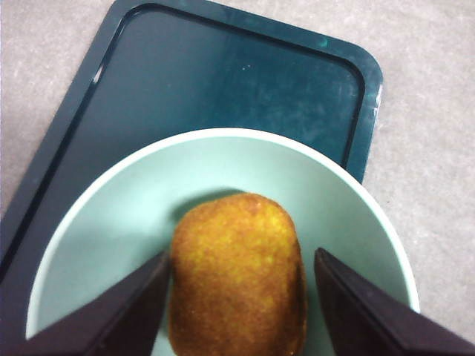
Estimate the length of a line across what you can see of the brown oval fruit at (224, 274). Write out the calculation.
Actual size ≈ 4.9 cm
Edges: (172, 274), (304, 274)
Size in pixels = 304 − 172 = 132 px
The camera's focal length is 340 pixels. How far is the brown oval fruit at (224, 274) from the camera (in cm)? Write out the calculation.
Depth = focal length × actual size ÷ size in pixels = 340 × 4.9 ÷ 132 = 12.6 cm
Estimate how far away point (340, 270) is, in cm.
10.2
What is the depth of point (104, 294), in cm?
9.1
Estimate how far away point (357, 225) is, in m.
0.121
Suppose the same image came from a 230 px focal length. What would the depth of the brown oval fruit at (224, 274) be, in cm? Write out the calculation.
Depth = focal length × actual size ÷ size in pixels = 230 × 4.9 ÷ 132 = 8.5 cm
